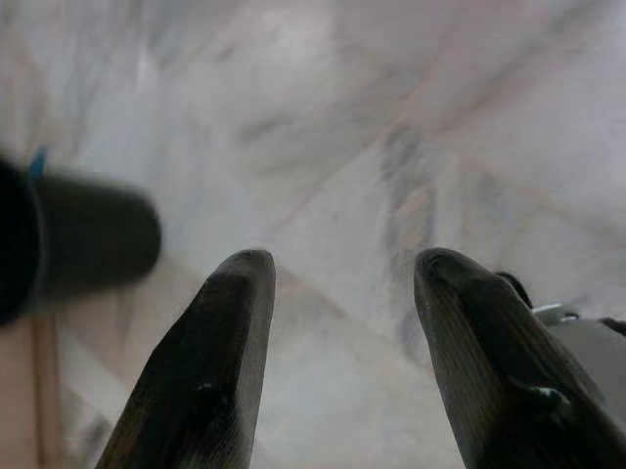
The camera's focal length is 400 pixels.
measured depth of the point at (427, 236): 65.5 centimeters
shallower of the point at (434, 136) and the point at (124, 108): the point at (434, 136)
depth of the point at (334, 287): 71.9 centimeters
the point at (71, 58) range from camera: 91.5 centimeters
